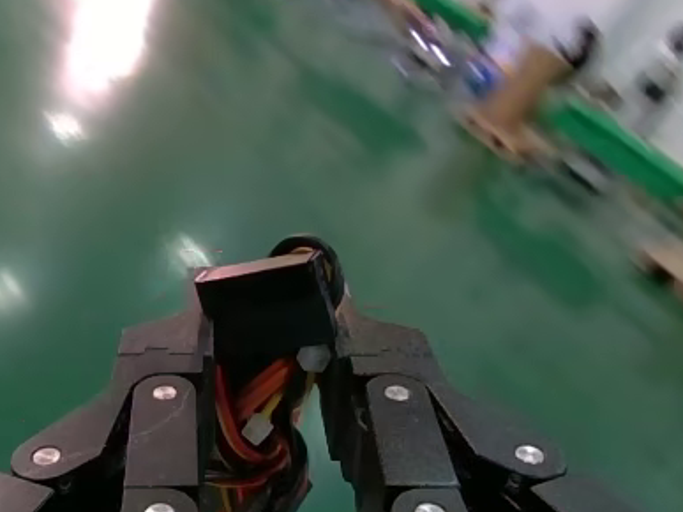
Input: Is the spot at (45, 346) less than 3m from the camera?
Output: yes
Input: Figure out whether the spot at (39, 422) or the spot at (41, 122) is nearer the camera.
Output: the spot at (39, 422)
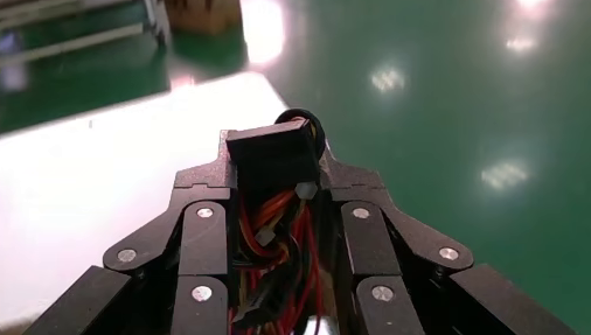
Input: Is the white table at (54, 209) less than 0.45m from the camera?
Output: no
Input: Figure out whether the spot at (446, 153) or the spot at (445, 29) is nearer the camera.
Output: the spot at (446, 153)
